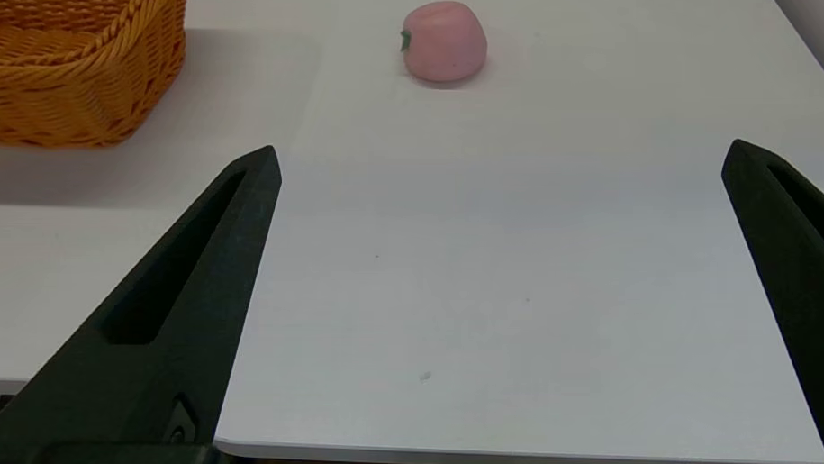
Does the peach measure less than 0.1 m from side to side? yes
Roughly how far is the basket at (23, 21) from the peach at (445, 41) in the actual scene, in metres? That's roughly 0.337 m.
